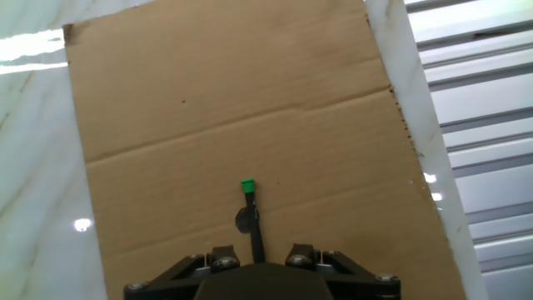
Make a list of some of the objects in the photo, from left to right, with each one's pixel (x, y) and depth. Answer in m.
- brown cardboard sheet: [177, 102], 0.351 m
- black stick with green tip: [258, 250], 0.316 m

